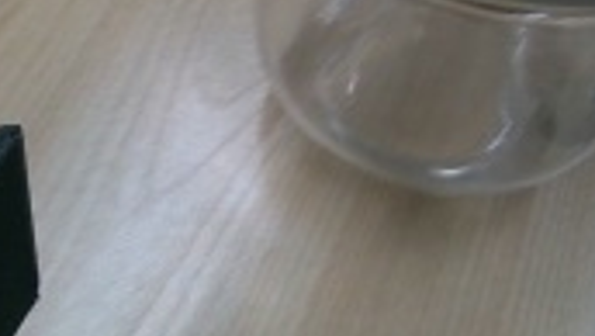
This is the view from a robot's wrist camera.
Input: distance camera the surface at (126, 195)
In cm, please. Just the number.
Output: 15.9
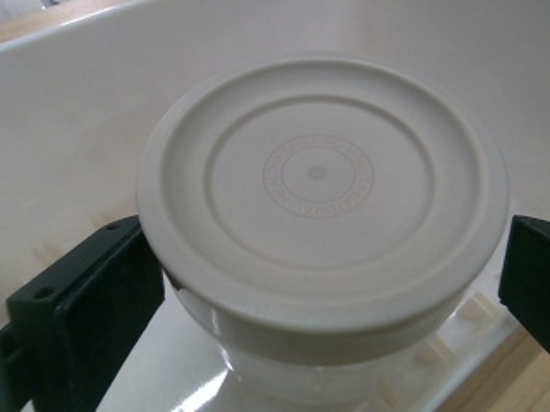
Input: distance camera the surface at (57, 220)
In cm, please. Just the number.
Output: 15.7
